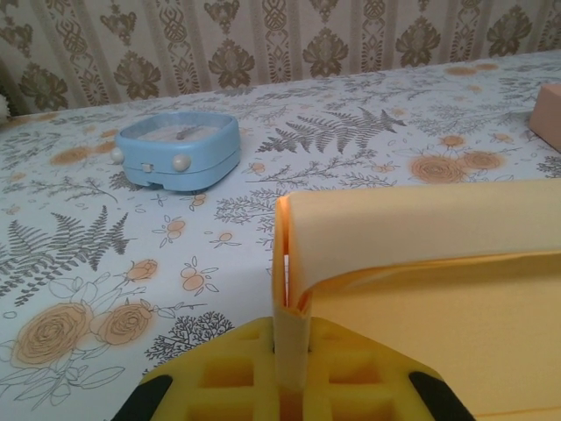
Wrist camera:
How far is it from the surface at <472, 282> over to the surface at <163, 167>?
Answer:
22.2 cm
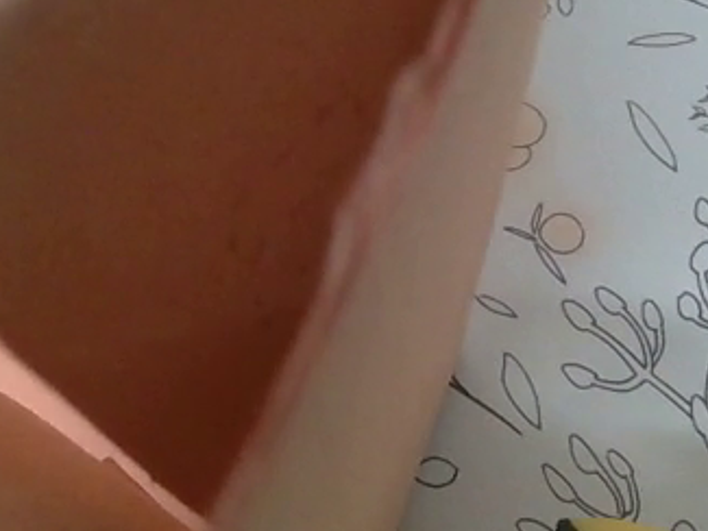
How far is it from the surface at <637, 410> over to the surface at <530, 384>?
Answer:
1.5 cm
